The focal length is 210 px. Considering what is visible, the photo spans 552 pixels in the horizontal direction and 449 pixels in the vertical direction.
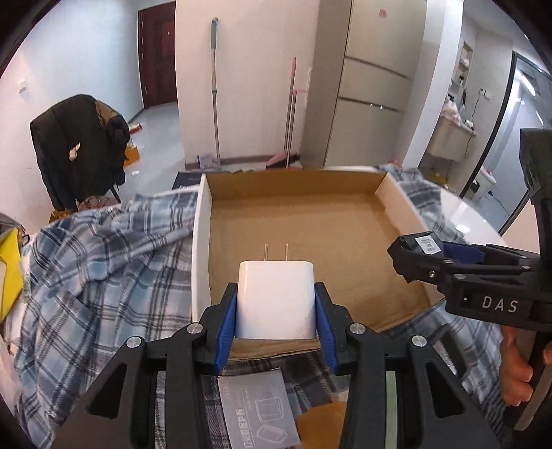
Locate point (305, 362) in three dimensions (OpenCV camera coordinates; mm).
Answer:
(24, 106, 149)

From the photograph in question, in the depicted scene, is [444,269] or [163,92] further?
[163,92]

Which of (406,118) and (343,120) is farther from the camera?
(406,118)

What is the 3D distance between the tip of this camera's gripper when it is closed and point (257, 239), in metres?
0.096

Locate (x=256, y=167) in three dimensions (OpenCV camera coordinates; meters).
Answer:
(-0.153, -0.517, 1.614)

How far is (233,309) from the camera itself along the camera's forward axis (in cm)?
9.4

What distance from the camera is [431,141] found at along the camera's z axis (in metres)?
1.371

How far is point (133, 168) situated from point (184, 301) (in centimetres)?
204.0

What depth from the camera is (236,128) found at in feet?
4.657

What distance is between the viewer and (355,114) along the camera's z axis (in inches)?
40.90

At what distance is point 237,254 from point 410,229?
20.6 centimetres

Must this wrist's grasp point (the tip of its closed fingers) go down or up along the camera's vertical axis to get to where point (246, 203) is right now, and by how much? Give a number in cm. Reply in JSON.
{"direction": "up", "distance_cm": 7.0}

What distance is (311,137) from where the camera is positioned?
4.666ft

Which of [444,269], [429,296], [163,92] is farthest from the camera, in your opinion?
[163,92]

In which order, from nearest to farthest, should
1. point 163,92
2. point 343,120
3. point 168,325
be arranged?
point 168,325
point 343,120
point 163,92

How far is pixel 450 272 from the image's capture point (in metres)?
0.091

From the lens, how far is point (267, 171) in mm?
233

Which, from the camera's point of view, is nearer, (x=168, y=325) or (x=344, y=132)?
(x=168, y=325)

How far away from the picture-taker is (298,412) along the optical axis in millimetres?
118

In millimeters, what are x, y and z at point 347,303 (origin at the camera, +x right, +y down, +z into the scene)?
(68, 66, 185)

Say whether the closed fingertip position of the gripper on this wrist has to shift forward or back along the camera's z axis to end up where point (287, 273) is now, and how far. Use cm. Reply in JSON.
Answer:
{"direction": "back", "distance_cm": 2.3}

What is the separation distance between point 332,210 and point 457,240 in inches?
8.28

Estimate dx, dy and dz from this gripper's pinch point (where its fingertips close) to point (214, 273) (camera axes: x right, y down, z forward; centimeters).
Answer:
(-5.8, 0.3, 6.1)

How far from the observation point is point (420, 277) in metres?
0.120

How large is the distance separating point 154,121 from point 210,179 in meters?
3.286

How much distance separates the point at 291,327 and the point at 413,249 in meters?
0.112

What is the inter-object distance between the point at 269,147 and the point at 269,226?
1.533 metres
